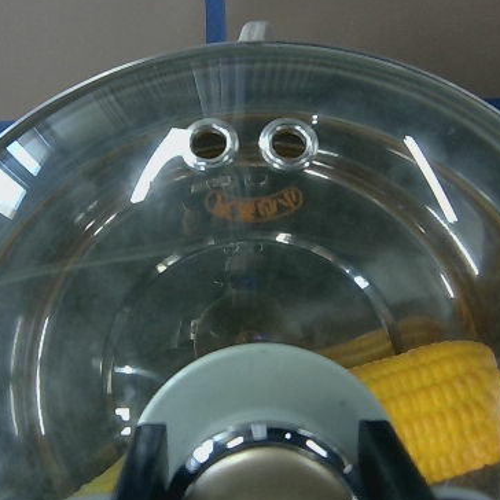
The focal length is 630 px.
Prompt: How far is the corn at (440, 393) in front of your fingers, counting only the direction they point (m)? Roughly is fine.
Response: ~0.06 m

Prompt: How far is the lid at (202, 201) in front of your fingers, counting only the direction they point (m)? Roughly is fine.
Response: ~0.11 m

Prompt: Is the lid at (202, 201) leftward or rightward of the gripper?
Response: left

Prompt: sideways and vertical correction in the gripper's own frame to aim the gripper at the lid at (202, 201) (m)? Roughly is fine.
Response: left by 0.02 m, then up by 0.06 m

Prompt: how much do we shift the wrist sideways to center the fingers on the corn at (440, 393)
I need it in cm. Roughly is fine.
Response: right by 7 cm

